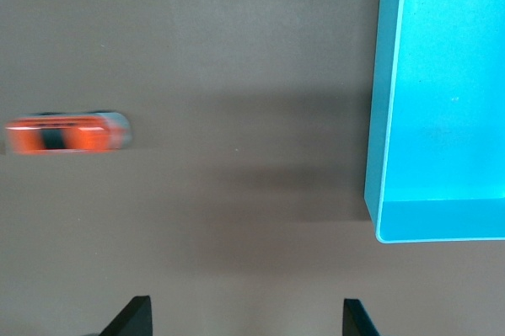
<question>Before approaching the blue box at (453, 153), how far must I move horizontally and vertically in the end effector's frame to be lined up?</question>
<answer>right by 27.6 cm; up by 7.4 cm</answer>
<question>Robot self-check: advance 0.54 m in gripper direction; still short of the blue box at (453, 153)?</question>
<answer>no</answer>
